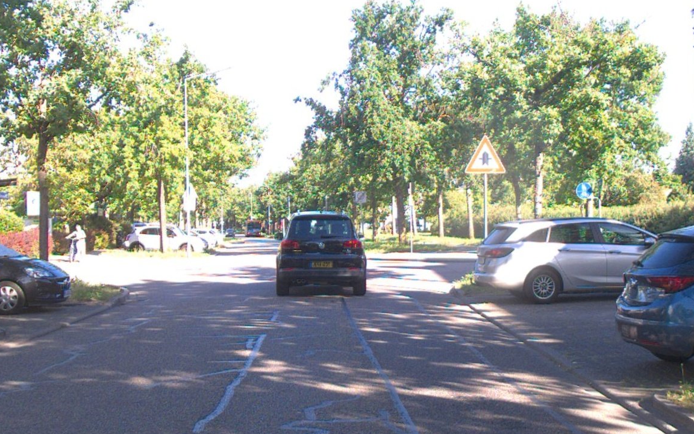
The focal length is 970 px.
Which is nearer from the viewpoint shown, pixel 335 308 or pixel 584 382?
pixel 584 382

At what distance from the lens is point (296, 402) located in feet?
27.3

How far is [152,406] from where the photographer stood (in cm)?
830

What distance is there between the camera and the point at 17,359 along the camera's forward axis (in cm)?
1197

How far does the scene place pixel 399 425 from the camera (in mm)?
7276

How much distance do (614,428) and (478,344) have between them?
503 centimetres

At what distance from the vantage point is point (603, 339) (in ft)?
40.0

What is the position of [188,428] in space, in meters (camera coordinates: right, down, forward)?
(-1.18, 1.50, 7.26)

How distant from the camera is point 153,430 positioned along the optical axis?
288 inches

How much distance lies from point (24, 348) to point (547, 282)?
9.15 metres

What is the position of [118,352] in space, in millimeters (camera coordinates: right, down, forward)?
(-2825, 1605, 12092)

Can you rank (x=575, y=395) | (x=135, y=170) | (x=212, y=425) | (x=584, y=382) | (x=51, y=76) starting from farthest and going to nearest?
1. (x=135, y=170)
2. (x=51, y=76)
3. (x=584, y=382)
4. (x=575, y=395)
5. (x=212, y=425)

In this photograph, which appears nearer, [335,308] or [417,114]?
[335,308]

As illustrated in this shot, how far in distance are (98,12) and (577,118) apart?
36.8 feet

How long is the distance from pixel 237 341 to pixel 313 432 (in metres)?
5.47

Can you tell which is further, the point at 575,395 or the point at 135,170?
the point at 135,170

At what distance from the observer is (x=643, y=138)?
136ft

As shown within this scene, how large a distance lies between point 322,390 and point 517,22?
1749 centimetres

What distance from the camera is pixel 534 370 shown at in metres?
10.1

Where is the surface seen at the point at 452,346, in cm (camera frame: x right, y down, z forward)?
(128, 151, 1182)

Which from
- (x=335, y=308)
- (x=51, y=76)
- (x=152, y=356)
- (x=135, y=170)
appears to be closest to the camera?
(x=152, y=356)

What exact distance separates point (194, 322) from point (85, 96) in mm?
7440

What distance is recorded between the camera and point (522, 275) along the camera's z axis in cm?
1752
